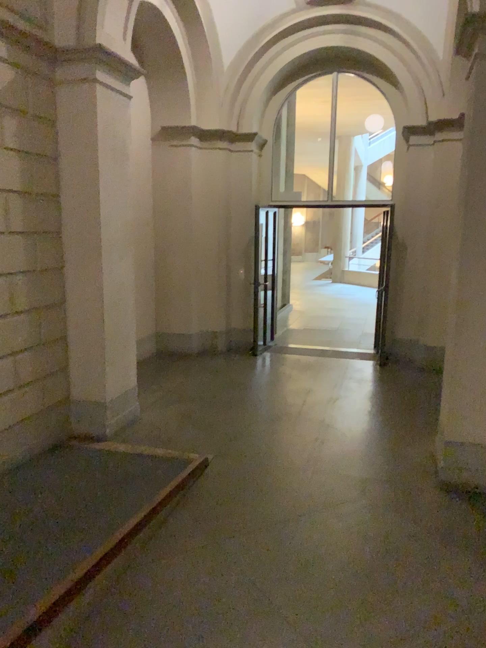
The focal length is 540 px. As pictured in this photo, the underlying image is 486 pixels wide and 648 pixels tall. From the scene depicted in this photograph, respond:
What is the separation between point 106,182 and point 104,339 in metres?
1.26

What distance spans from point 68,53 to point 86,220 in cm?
124

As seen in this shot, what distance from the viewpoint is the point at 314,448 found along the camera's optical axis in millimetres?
4434

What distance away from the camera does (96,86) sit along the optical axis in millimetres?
4129

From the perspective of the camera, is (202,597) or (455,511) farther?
(455,511)

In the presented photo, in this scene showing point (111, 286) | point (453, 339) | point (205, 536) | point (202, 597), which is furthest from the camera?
point (111, 286)

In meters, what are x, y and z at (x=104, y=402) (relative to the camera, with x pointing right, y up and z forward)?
(-1.17, -0.67, 4.50)

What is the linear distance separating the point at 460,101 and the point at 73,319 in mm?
3418

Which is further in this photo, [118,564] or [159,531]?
[159,531]

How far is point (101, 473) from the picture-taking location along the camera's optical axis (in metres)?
3.77

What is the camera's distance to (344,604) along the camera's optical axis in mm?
2609

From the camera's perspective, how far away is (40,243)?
13.3 feet

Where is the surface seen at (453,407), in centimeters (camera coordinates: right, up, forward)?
(146, -60, 377)

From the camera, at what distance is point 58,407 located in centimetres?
442

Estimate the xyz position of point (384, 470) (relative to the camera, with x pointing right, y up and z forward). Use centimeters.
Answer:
(105, -111, 402)

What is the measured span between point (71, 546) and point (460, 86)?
12.8 ft

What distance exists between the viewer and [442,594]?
8.79ft

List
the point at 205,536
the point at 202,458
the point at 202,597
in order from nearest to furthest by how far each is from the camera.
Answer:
the point at 202,597
the point at 205,536
the point at 202,458

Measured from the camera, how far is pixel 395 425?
4922mm

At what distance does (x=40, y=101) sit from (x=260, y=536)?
11.1 feet

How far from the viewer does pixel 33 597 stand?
2355mm

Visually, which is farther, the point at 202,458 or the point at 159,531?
the point at 202,458

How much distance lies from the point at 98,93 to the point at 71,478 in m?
2.86
